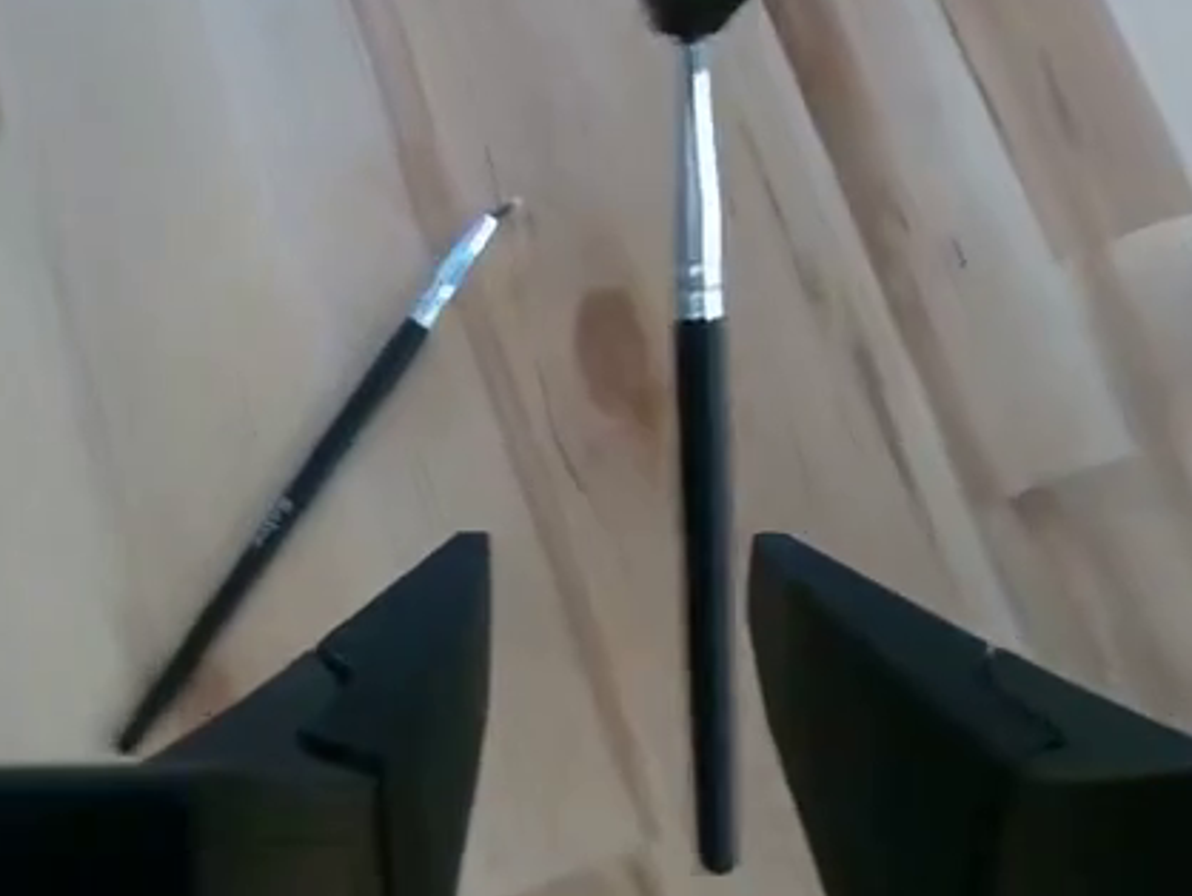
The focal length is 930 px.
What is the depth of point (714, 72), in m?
0.224
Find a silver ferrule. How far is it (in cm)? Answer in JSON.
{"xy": [451, 275], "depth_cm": 20.9}
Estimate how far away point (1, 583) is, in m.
0.189
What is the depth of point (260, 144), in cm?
21.2
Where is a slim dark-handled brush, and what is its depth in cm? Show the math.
Pixel: (394, 360)
Edges: (122, 748), (503, 203)
Size in pixels = √((503 - 122)² + (748 - 203)²) = 665 px
Real size ≈ 14.0 cm
Distance = focal length · real size / size in pixels = 930 · 14.0 / 665 = 19.6 cm
